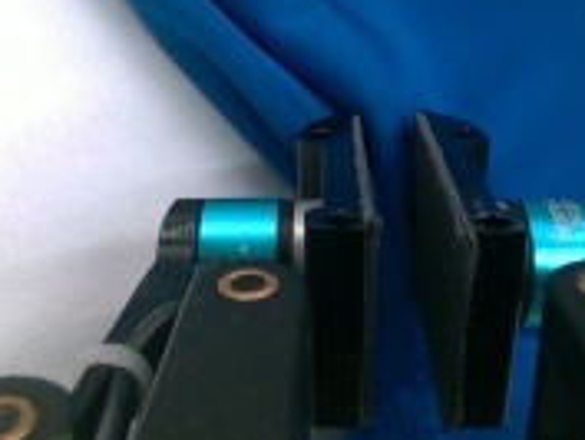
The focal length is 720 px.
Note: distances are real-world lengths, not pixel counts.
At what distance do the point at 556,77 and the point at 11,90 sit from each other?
10.3 cm

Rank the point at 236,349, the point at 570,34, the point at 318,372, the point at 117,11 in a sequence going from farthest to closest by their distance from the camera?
1. the point at 570,34
2. the point at 117,11
3. the point at 318,372
4. the point at 236,349

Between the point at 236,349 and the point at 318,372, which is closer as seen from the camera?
the point at 236,349

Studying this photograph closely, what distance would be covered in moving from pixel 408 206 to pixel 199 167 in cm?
3.3

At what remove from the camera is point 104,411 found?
0.209ft

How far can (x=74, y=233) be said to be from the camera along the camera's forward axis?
105 millimetres

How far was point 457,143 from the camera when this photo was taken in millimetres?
96

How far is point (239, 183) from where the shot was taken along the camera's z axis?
10.6 cm

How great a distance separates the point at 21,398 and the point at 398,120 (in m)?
0.072

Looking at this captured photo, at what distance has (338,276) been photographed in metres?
0.081

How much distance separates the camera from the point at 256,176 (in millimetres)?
100

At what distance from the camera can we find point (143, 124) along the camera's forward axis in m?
0.115

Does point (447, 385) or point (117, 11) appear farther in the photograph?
point (117, 11)

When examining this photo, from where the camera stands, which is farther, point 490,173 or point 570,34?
point 570,34

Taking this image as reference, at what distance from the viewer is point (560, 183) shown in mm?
136

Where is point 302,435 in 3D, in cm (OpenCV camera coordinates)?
(0.1, 1.7, 5.9)

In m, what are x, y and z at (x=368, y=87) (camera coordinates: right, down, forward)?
(0.012, -0.021, 0.113)

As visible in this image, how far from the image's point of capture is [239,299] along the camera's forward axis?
72mm

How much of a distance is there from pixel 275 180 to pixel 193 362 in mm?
42

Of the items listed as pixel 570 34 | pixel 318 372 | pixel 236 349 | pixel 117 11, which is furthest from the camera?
pixel 570 34

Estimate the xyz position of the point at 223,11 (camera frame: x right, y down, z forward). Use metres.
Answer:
(-0.011, -0.033, 0.113)

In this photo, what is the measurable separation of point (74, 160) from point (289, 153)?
0.033m

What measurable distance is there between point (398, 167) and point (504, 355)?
3.7 centimetres
